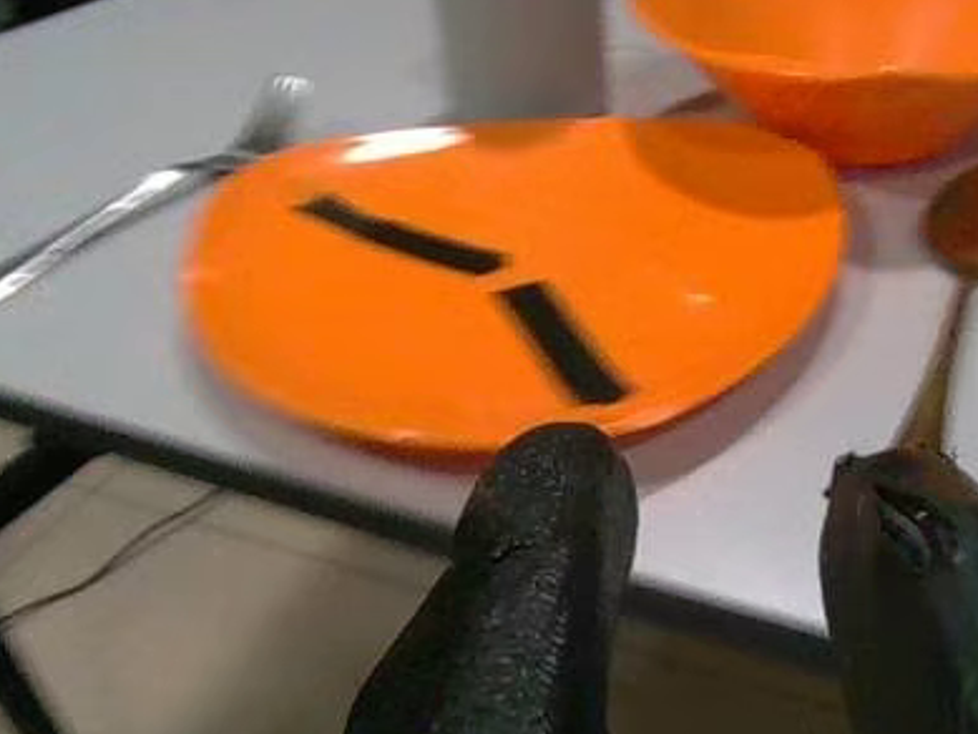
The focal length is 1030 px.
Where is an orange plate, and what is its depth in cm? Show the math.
Position in the image: (509, 267)
Opposite edges: (186, 308), (844, 269)
Apparent size = sqrt((844 - 186)^2 + (308 - 269)^2) = 659 px
True size ≈ 21.9 cm
Distance = focal length * true size / apparent size = 1030 * 21.9 / 659 = 34.2 cm
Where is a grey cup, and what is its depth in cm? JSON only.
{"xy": [514, 16], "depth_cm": 42.7}
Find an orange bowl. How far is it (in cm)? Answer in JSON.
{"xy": [876, 31], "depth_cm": 49.1}
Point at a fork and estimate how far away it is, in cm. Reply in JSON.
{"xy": [106, 222], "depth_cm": 41.5}
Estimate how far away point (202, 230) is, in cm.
37.7
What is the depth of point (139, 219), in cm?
41.7
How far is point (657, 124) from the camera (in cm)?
44.3
